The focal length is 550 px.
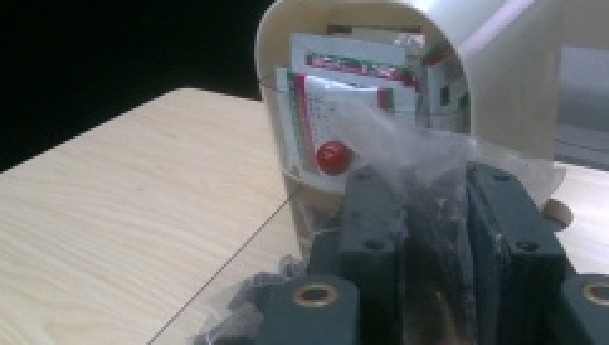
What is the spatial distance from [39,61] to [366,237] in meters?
1.133

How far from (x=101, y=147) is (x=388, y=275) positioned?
62.5 cm

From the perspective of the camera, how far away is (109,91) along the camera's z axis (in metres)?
1.178

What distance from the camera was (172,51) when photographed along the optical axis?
4.053 ft

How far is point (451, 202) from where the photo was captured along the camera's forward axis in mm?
96

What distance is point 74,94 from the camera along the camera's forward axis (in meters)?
1.135

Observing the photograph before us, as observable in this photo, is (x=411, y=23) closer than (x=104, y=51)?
Yes

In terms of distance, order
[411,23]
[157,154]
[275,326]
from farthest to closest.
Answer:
1. [157,154]
2. [411,23]
3. [275,326]

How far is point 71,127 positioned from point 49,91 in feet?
0.264

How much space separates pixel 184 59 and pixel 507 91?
107.2 centimetres

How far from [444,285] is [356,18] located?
20.1cm

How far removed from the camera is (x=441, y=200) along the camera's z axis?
98 mm

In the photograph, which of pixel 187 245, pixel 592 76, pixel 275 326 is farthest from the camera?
pixel 592 76

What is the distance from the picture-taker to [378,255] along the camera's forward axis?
77 mm

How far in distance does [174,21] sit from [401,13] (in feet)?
3.434

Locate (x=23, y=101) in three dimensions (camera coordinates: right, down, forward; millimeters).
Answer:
(-511, -130, 1080)

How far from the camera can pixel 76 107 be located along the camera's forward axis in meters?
1.142

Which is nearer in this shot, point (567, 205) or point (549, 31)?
point (549, 31)

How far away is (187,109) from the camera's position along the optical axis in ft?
2.292

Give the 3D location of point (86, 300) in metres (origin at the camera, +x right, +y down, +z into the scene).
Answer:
(-0.160, 0.096, 0.434)

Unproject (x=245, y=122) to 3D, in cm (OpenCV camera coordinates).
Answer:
(-6.5, -5.8, 64.5)

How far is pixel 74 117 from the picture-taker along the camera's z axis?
1145 mm

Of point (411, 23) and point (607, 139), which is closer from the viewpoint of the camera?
point (411, 23)
